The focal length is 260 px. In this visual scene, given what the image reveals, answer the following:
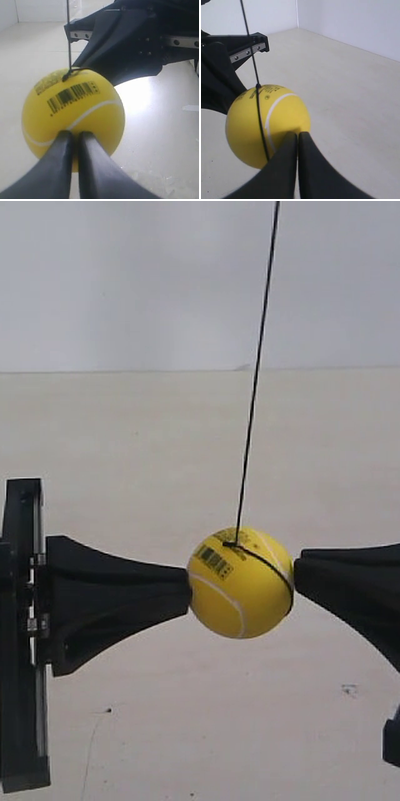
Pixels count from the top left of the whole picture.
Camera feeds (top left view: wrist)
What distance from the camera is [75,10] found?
1.30 meters

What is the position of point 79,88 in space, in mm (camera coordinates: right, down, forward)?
(-10, -6, 133)

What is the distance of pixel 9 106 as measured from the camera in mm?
510

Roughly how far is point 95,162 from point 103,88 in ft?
0.20

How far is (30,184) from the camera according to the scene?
0.07 meters

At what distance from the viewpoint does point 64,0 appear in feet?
3.63

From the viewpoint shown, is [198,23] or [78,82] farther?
[198,23]

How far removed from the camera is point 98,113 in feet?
0.43

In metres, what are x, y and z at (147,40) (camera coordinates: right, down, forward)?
(0.037, -0.046, 0.204)

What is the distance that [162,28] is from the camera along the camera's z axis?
207 millimetres

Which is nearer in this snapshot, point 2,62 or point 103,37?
point 103,37

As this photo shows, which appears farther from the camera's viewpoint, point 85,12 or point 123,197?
point 85,12

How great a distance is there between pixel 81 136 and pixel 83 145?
0.01 meters

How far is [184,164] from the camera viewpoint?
0.37 meters

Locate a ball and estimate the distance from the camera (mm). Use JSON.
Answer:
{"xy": [73, 114], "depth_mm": 127}

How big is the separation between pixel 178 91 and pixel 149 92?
0.06 m

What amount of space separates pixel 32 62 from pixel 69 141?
25.49 inches

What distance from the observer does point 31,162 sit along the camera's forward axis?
0.37 meters
